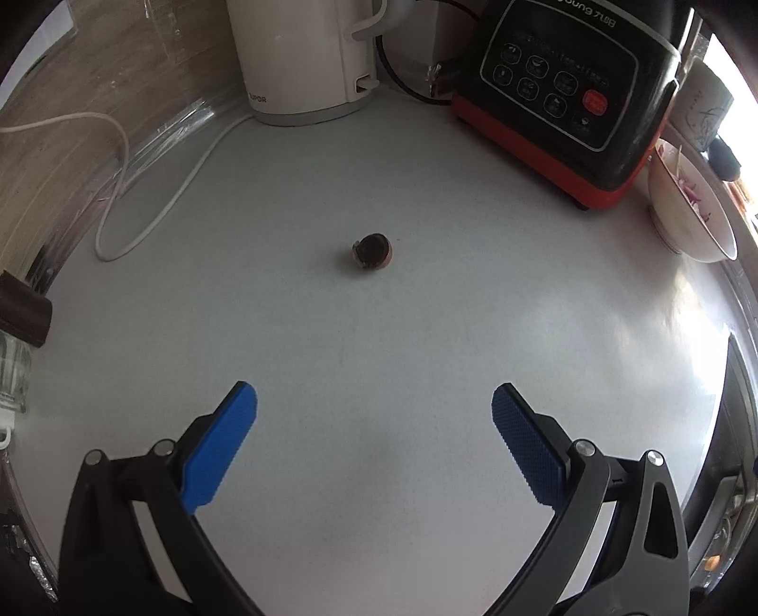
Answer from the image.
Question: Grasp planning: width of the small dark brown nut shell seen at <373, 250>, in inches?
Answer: 0.9 inches

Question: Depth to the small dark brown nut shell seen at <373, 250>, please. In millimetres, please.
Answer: 174 millimetres

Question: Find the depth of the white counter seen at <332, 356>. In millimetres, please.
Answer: 165 millimetres

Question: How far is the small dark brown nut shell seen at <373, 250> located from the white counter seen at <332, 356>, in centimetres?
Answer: 6.7 centimetres

